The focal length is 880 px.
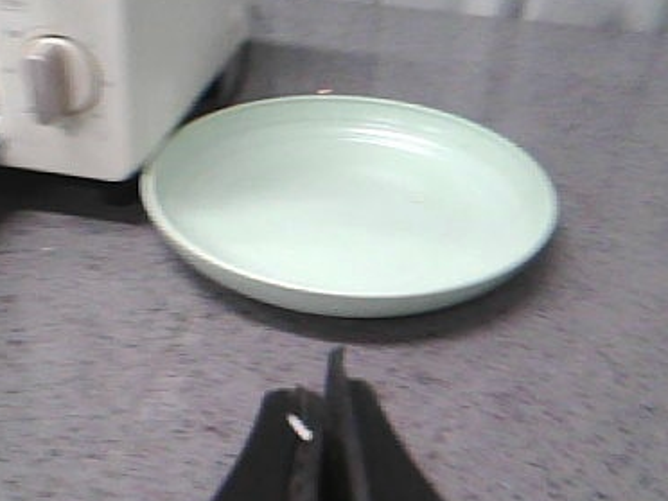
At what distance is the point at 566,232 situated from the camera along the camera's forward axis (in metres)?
0.45

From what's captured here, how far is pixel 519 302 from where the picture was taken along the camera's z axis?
1.305 feet

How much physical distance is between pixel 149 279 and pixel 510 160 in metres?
0.20

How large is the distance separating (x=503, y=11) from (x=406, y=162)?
0.30 m

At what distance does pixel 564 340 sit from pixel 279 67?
320 millimetres

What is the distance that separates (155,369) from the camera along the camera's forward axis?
0.34 metres

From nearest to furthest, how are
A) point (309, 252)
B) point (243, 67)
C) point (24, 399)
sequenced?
point (24, 399)
point (309, 252)
point (243, 67)

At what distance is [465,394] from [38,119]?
214mm

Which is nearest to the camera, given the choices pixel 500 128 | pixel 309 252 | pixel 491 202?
pixel 309 252

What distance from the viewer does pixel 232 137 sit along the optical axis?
47.5cm

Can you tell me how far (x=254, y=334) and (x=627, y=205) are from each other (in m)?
0.23

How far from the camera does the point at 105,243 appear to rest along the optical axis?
0.42 meters

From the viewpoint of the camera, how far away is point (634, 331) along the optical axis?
0.39 metres

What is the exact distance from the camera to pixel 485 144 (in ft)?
1.56

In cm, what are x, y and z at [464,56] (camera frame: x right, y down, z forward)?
(9.6, -14.3, 65.2)

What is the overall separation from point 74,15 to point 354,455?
0.32 m

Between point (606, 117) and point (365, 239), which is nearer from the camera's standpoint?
point (365, 239)

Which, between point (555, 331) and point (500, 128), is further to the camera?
point (500, 128)

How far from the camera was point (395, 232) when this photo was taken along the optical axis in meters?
0.43

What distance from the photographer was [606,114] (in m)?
0.58

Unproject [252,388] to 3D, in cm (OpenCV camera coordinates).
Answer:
(-3.1, 5.3, 33.9)

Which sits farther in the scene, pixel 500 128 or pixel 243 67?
pixel 243 67

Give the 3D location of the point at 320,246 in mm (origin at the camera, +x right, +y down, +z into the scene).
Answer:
(-6, -2, 419)
